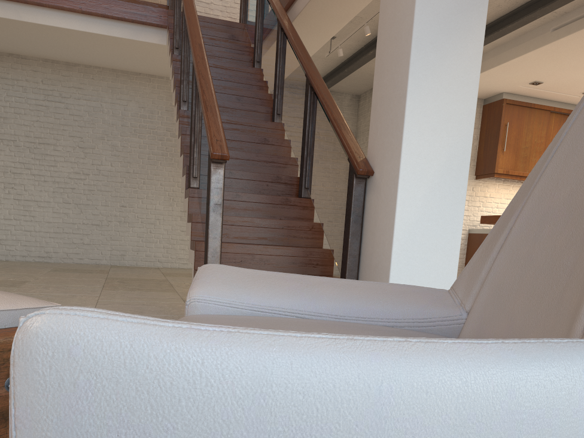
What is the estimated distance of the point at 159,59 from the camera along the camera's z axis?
7580mm

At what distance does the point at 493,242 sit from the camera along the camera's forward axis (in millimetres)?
1147

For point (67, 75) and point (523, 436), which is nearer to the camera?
point (523, 436)

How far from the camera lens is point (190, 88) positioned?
459 centimetres

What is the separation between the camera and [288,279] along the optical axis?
1.31 metres

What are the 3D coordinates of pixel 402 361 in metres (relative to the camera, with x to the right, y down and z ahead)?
(0.10, 0.12, 0.44)

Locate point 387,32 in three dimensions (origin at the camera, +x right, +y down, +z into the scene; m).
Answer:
(0.56, -1.07, 3.32)

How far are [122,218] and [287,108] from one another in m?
4.13

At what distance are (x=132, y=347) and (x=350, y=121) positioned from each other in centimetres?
908

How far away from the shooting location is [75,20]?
670 centimetres

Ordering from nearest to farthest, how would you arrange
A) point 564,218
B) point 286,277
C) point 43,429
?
point 43,429, point 564,218, point 286,277

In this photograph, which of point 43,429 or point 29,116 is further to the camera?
point 29,116

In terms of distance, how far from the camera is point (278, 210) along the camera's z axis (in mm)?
4189

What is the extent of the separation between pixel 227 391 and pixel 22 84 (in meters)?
8.50

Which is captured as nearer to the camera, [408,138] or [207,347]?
[207,347]

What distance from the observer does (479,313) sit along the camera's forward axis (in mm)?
1070

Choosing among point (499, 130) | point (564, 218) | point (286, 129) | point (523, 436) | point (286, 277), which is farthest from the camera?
point (499, 130)

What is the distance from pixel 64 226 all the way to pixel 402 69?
630 cm

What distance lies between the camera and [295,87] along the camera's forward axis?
15.9 feet

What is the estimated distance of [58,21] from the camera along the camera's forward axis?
6641mm

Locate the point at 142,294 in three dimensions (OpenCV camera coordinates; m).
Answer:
(-1.38, 0.69, 4.77)

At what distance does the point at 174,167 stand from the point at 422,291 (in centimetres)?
752

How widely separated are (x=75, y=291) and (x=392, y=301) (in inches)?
161
